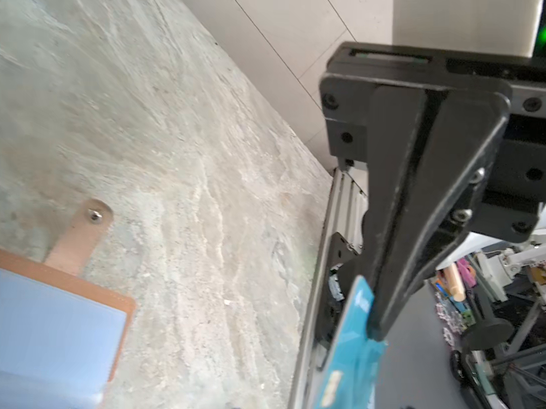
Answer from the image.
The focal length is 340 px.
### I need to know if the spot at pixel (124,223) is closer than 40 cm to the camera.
yes

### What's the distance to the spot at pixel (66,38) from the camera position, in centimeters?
That's 37.6 cm.

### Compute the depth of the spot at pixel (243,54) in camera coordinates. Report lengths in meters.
0.664 m.

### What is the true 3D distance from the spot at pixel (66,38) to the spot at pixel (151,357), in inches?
About 12.0 in apart.

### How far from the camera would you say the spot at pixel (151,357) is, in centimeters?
That's 26.4 cm.

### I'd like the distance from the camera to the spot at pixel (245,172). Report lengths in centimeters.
47.3 cm.

